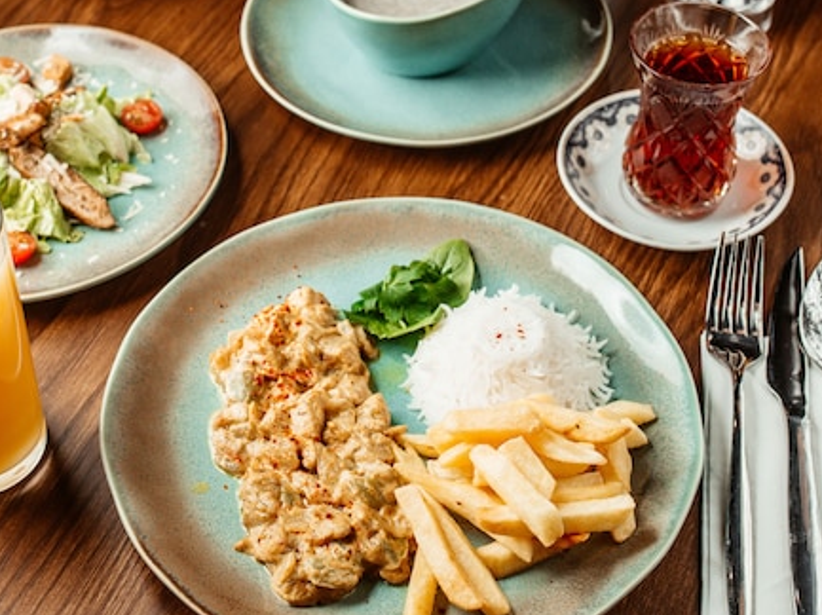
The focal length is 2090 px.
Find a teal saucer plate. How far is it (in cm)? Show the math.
Pixel: (435, 103)
Endpoints: (245, 57), (602, 61)
Span in pixels = √((602 - 245)² + (61 - 57)²) = 357 px
Physical span ≈ 18.9 cm
Depth = focal length · physical span / span in pixels = 2090 · 18.9 / 357 = 110.6 cm
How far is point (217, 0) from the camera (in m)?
1.167
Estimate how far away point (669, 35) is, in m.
1.030
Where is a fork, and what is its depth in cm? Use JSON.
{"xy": [735, 355], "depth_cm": 93.4}
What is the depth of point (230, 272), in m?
0.968
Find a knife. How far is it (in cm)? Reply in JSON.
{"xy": [798, 458], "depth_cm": 88.9}
